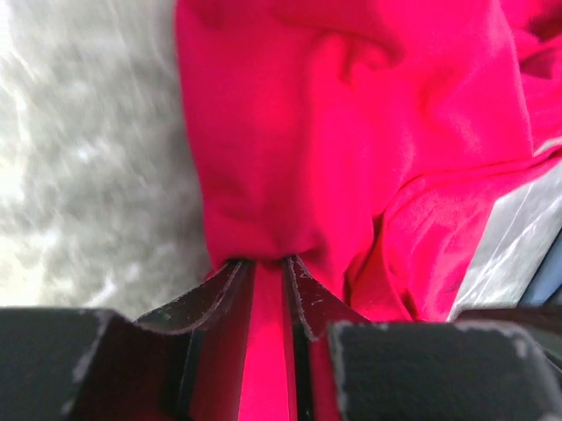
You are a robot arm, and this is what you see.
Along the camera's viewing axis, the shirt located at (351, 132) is 14 centimeters out.
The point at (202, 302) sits 8 centimeters from the camera.
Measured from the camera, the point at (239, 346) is 11 centimeters away.
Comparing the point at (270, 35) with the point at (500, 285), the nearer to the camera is the point at (270, 35).
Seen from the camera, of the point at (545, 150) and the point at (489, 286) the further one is the point at (489, 286).
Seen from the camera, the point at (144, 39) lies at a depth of 10 centimeters.
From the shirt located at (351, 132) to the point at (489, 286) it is 25 centimeters.
